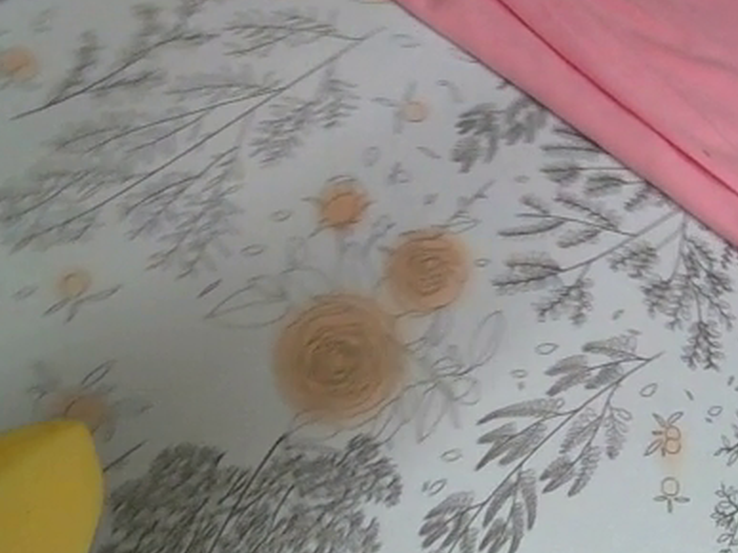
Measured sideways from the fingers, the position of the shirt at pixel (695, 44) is 4.0 inches right.
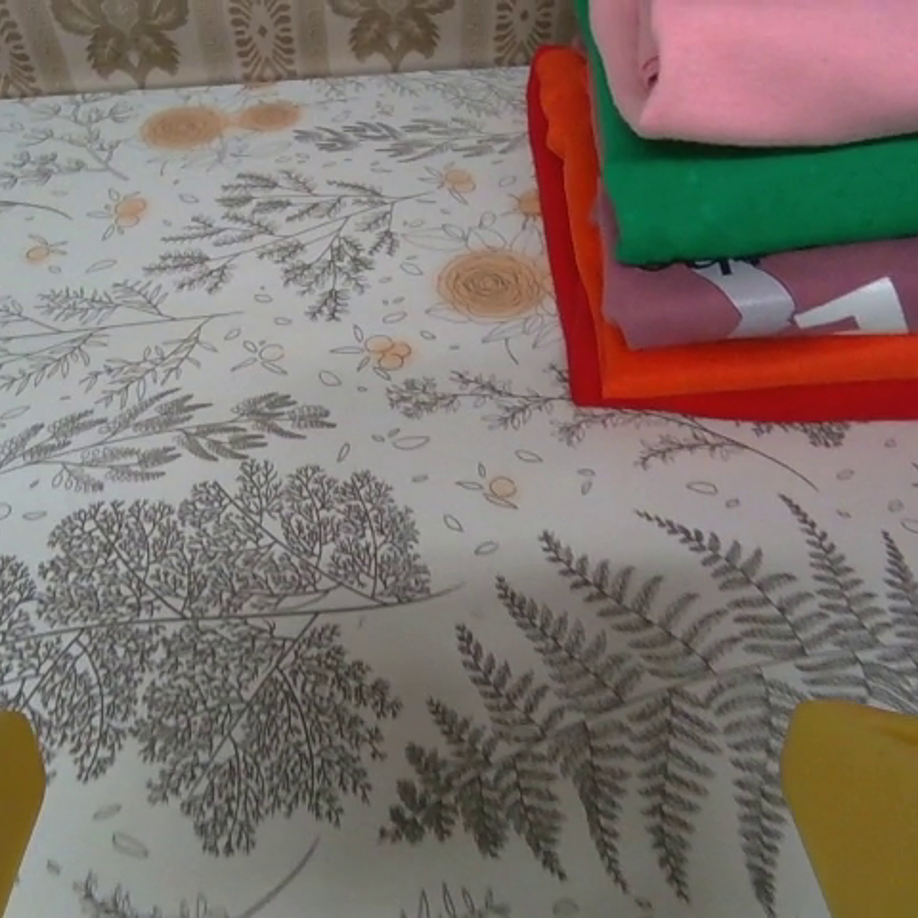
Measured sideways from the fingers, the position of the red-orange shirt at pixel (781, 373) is 4.2 inches right.
